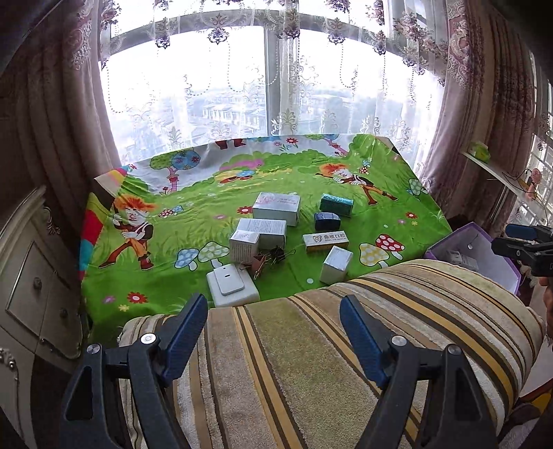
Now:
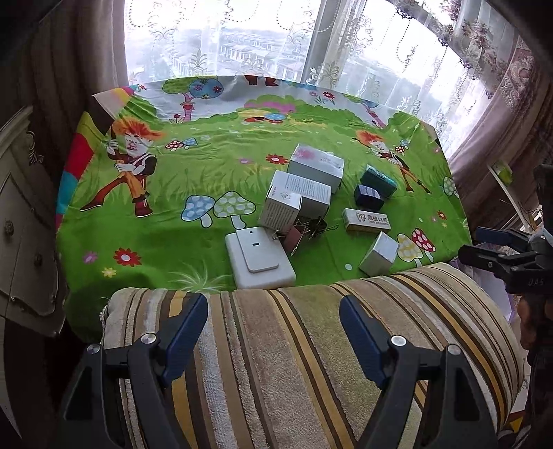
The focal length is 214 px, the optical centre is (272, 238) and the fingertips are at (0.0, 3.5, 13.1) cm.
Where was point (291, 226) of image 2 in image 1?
[252, 257]
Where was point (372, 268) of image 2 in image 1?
[329, 278]
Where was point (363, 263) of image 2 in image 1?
[321, 275]
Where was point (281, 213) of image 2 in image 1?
[242, 249]
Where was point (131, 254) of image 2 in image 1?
[140, 295]
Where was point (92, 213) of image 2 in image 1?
[108, 270]
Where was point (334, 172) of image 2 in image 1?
[290, 208]
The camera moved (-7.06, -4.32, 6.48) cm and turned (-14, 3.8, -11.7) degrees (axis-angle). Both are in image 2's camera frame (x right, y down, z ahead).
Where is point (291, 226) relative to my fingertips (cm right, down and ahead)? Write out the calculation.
Same point in image 1: (252, 257)
Lens distortion: small
With the camera's turn undone = (252, 257) rotated by (14, -3.8, 11.7) degrees = (239, 199)
Shift in x = 239 - 291 = -52 px
Pixels from centre = 239 - 272 = -33 px
Depth = (focal length * move right - pixels from centre * move ahead) / shift = (214 * (-7.06) - (-33) * 6.48) / (-52) = (-1510.84 - (-213.84)) / (-52) = -1297 / (-52) = 24.9 cm
Right of the camera = (x - centre x) * depth / focal length = (291 - 272) * 24.9 / 214 = 2.2 cm
Down from the camera = (y - centre y) * depth / focal length = (226 - 238) * 24.9 / 214 = -1.4 cm
Offset = (right, down, depth) - fingertips = (2.2, -1.4, 24.9) - (0.0, 3.5, 13.1) = (2.2, -4.9, 11.8) cm
Between the fingers? no
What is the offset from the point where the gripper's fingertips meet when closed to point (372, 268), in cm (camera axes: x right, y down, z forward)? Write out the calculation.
Same point in image 1: (329, 278)
Lens distortion: too large to triangulate
Estimated depth ≈ 25.0 cm
Right of the camera ≈ 12.7 cm
Down from the camera ≈ 3.8 cm
Offset = (right, down, depth) - fingertips = (12.7, 3.8, 25.0) - (0.0, 3.5, 13.1) = (12.7, 0.3, 11.9) cm
Between the fingers? no
